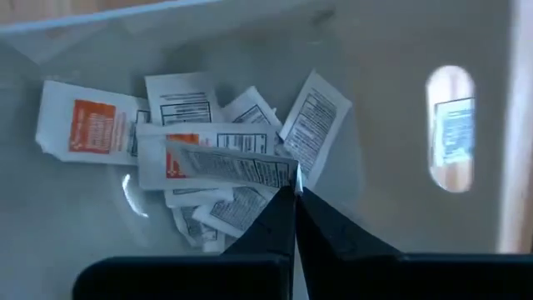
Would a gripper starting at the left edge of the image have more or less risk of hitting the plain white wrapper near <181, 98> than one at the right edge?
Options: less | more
more
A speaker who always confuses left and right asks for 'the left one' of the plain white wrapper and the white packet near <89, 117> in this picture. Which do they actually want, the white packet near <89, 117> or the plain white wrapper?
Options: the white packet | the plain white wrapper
the plain white wrapper
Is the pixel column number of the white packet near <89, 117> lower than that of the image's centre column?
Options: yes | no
yes
